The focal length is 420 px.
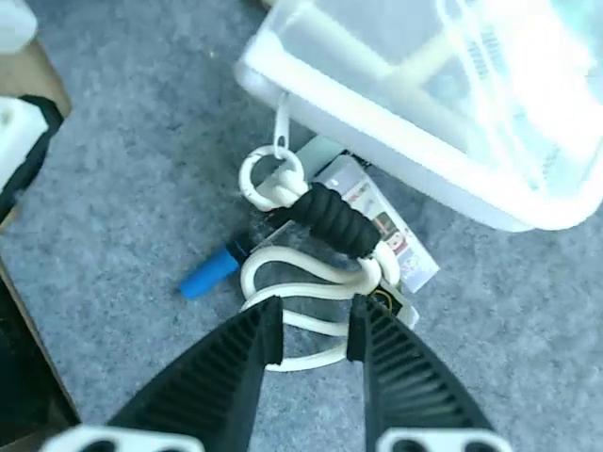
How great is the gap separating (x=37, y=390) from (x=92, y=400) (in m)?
0.02

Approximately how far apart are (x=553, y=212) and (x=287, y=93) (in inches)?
3.73

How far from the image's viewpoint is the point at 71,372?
0.579ft

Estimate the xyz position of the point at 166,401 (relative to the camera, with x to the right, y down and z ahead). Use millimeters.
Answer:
(-29, 35, 84)

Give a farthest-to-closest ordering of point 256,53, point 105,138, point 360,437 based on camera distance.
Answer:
1. point 360,437
2. point 105,138
3. point 256,53

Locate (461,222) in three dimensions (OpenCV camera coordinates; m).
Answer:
(0.065, -0.002, 0.186)

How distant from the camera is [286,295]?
175 millimetres

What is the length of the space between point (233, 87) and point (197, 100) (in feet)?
0.05

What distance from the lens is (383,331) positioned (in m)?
0.11

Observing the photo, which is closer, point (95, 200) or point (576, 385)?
point (95, 200)

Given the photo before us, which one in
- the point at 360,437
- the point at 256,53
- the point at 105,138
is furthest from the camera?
the point at 360,437

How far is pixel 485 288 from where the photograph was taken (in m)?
0.19

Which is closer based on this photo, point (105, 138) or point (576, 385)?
point (105, 138)

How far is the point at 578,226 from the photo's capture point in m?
0.19

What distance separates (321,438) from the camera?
18.9 centimetres

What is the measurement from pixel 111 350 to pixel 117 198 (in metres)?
0.06

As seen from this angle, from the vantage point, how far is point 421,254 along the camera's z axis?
0.17 m

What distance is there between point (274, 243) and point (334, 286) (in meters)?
0.03

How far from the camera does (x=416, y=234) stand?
7.27 inches

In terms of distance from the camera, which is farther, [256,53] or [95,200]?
[95,200]

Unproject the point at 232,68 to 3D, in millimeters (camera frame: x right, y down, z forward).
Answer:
(-32, -64, 173)

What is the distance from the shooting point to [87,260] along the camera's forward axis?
0.568ft

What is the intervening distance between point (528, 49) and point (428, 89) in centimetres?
4.5
